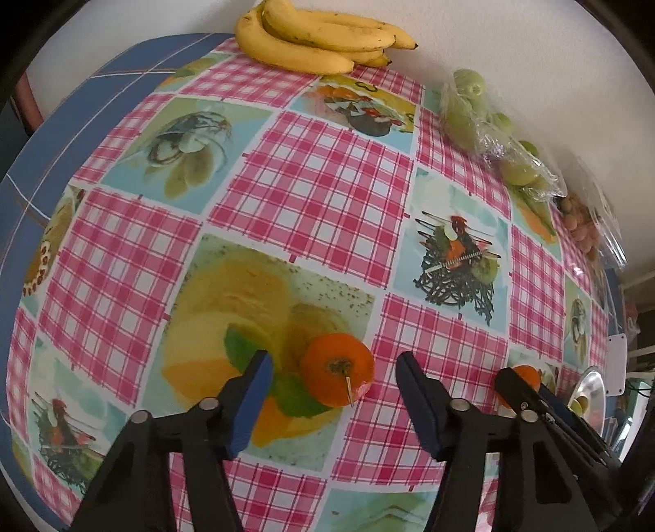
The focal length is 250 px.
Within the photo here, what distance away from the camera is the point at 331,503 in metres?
0.112

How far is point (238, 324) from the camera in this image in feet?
0.425

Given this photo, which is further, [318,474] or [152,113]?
[152,113]

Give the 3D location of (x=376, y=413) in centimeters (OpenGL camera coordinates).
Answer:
(2.7, -7.5, -13.4)

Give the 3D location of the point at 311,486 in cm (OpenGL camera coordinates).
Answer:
(-1.2, -11.7, -11.3)

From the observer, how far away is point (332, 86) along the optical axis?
20.2 cm

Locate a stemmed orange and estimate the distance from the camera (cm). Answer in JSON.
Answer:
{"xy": [337, 369], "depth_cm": 10.6}

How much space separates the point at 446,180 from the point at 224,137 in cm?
19.1

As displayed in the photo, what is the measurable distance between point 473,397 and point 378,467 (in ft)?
0.275

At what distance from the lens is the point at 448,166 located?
0.200 metres

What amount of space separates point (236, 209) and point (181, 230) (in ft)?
0.124

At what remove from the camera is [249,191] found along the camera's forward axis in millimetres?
150

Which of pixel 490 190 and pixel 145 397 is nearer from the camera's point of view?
pixel 145 397

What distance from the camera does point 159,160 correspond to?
14.0cm

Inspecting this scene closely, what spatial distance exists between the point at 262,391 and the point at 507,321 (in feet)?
0.639

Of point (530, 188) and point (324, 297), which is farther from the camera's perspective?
point (530, 188)

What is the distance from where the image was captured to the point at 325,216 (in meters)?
0.157

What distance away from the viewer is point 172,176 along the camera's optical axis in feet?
0.458
